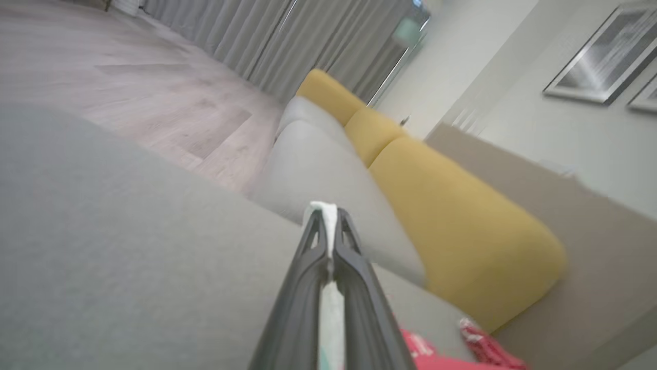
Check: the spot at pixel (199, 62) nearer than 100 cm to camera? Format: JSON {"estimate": false}
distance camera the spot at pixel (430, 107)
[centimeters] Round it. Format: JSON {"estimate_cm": 209}
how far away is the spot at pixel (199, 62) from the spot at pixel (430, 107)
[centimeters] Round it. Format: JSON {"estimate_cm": 233}
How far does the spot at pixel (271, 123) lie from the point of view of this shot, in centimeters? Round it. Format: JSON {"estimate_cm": 240}
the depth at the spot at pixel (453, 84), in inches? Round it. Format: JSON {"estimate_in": 77}
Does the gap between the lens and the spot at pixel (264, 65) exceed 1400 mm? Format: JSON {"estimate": true}
